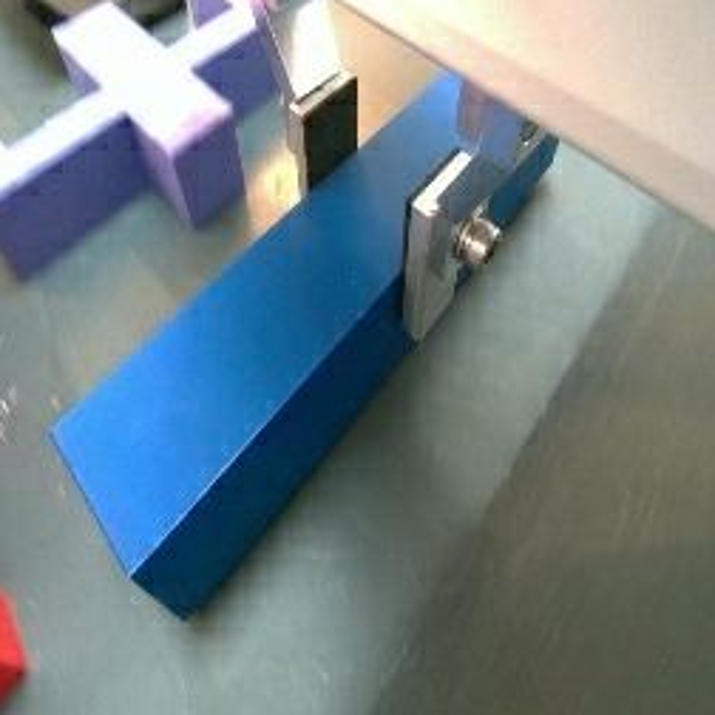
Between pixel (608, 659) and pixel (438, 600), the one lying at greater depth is pixel (438, 600).
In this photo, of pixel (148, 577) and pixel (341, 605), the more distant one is pixel (341, 605).
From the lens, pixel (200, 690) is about 12 centimeters away.
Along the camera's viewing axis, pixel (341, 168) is 14 centimeters out.
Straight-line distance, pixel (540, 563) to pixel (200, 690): 9 centimeters.
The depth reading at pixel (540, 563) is 11 centimeters.
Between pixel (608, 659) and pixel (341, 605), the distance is 7 centimeters.
